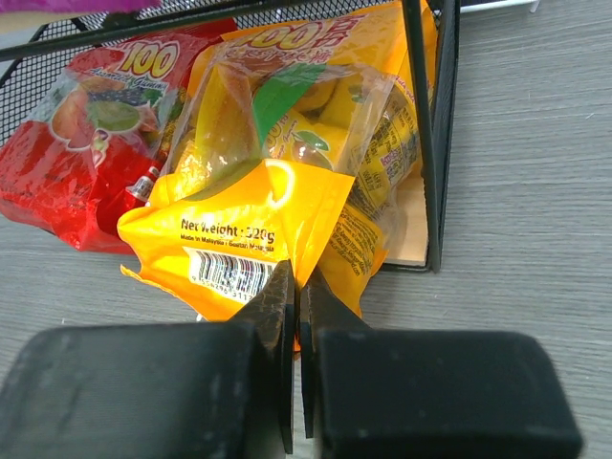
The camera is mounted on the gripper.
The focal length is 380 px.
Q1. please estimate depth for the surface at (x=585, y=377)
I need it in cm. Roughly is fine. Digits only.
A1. 16

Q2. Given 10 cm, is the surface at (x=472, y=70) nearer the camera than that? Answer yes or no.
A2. No

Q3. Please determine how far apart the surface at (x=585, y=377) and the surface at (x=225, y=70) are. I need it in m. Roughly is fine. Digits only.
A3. 0.21

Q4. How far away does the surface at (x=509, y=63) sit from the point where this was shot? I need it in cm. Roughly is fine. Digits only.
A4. 25

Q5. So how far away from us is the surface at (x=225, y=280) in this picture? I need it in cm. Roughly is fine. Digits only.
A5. 16

